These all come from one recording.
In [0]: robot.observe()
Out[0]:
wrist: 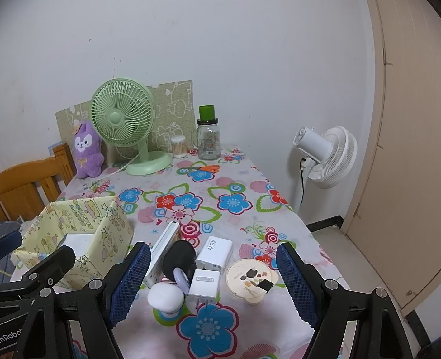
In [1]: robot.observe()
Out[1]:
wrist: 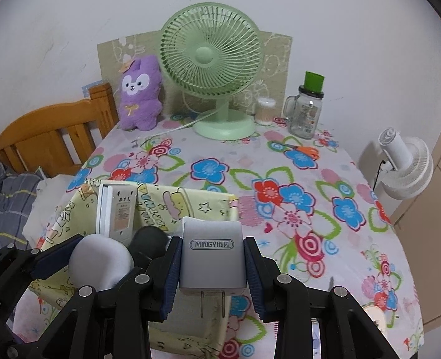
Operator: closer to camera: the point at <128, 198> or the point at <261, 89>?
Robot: The point at <128, 198>.
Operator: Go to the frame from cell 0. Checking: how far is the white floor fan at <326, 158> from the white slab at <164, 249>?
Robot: 0.710 m.
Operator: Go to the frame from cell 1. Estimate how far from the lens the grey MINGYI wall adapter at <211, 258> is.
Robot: 0.105 m.
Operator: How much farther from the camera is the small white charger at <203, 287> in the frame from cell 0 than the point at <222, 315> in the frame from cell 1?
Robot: 0.127 m.
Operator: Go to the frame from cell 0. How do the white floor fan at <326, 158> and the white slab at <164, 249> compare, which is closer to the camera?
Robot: The white slab.
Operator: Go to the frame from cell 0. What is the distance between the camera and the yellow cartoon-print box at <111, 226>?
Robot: 0.271 m.
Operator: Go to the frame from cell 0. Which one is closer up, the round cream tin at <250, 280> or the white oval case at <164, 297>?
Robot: The white oval case.
